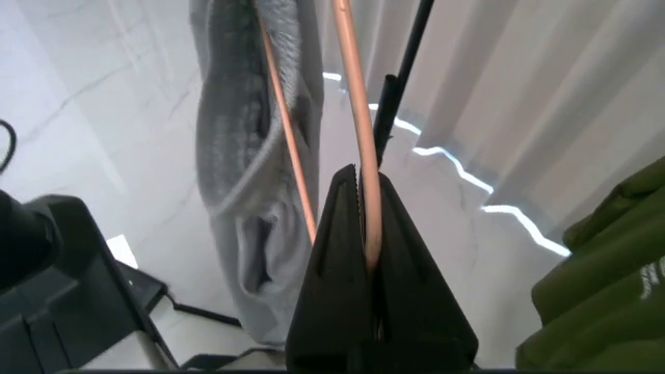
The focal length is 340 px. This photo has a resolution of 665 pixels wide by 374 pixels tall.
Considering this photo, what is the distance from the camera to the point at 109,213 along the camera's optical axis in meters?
1.23

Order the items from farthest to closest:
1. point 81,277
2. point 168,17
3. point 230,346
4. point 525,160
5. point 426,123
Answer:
point 168,17 > point 426,123 > point 525,160 > point 230,346 > point 81,277

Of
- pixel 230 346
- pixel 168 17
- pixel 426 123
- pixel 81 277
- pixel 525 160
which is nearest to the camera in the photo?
pixel 81 277

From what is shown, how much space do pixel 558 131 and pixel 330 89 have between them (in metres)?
1.10

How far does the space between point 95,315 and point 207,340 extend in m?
0.78

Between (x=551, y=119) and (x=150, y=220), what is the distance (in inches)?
58.00

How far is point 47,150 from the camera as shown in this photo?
4.523 feet

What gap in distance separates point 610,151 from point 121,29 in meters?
2.46

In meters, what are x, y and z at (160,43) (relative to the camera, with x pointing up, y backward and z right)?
(0.812, -1.917, -0.987)

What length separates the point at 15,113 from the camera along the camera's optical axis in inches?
58.33

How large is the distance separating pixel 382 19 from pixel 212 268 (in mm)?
1250

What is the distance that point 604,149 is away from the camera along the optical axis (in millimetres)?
1067

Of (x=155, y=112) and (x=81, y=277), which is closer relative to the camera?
(x=81, y=277)

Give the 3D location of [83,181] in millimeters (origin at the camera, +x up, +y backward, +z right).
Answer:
(11, -1306, -979)

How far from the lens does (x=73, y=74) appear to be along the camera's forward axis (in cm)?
168.8

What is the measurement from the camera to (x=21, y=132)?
1.42 meters

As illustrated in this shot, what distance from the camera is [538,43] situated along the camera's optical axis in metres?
1.07

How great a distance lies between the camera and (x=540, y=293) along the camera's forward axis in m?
0.65

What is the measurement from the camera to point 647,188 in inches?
20.36

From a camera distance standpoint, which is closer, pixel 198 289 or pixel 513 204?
pixel 198 289

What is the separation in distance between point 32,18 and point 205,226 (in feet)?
6.10

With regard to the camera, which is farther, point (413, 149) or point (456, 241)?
point (413, 149)

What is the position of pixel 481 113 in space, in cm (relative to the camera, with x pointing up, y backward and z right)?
(28.6, -136.3, 60.8)
